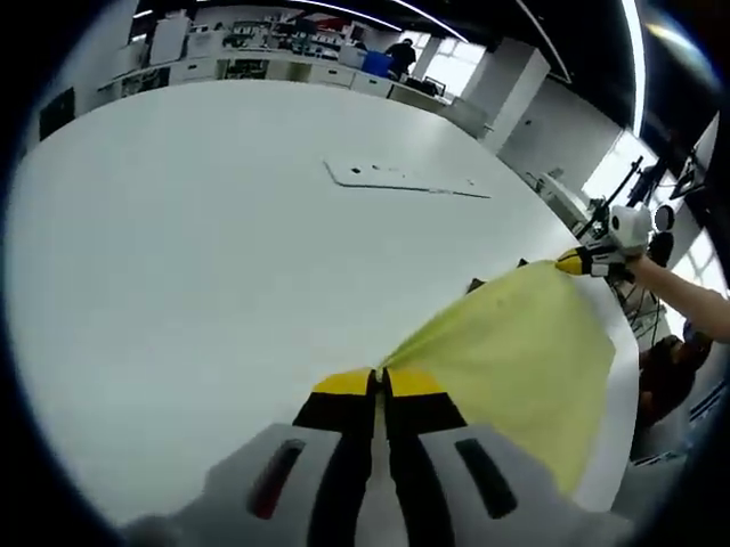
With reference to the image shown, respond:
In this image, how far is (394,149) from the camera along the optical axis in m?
0.35

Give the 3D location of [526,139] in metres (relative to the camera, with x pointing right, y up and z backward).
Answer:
(2.926, 2.506, -3.535)

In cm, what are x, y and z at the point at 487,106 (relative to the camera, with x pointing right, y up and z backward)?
(183.0, 266.2, -299.8)

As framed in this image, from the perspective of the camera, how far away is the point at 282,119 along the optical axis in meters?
0.31

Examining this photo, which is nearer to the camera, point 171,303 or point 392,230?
point 171,303

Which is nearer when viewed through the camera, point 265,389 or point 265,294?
point 265,389

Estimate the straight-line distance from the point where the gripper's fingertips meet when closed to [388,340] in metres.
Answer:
0.02

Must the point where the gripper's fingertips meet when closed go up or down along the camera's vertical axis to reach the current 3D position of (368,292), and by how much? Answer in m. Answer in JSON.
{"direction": "up", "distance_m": 0.034}

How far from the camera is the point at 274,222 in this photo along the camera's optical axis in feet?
0.55

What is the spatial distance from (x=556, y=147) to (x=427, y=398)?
503.0cm

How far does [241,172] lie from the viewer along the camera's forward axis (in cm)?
19.2

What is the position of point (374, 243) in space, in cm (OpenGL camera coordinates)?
(-0.2, 2.0, -19.3)

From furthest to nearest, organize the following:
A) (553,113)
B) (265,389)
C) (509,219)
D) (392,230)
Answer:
(553,113), (509,219), (392,230), (265,389)

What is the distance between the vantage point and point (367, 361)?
129 millimetres

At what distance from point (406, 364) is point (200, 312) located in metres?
0.12

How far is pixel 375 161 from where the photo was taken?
0.29m

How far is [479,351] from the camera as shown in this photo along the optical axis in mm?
146

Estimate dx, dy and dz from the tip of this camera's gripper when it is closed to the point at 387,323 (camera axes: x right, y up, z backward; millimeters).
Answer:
(9, 15, -26)

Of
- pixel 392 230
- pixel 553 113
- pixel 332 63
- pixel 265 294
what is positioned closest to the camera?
pixel 265 294

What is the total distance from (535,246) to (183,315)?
44.8 cm

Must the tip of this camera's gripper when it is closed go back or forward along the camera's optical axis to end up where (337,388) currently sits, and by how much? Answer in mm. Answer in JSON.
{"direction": "back", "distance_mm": 35}

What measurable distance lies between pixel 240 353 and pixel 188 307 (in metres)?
0.04

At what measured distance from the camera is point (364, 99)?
589 millimetres

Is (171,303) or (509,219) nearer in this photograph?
(171,303)

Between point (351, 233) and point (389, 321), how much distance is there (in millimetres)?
80

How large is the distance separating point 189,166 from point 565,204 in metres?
2.28

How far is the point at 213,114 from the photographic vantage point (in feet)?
0.85
